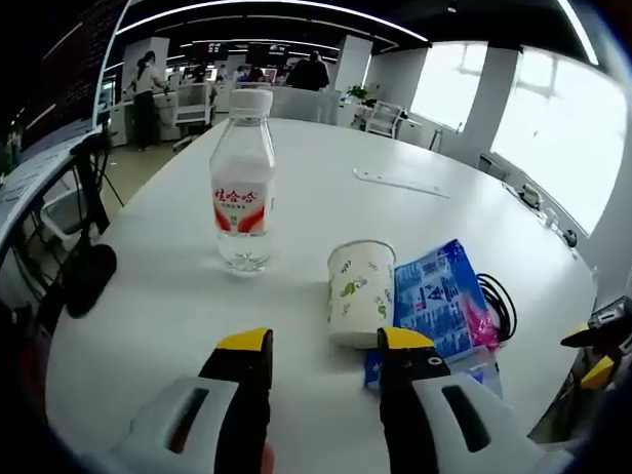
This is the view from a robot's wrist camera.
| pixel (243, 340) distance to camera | 90 mm |
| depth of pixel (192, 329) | 157 mm |
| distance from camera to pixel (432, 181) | 585 mm |
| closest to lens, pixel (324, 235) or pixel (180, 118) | pixel (324, 235) |
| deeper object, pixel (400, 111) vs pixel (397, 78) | pixel (397, 78) |
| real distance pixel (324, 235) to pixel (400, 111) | 3286 mm |
